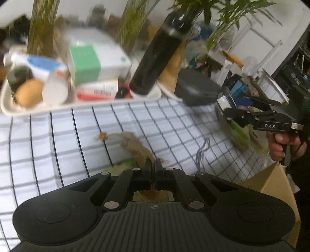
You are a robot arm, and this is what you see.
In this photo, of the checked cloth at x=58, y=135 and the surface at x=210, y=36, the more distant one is the surface at x=210, y=36.
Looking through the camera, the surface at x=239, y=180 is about 373 millimeters away.
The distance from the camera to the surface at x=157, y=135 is 337 millimeters.
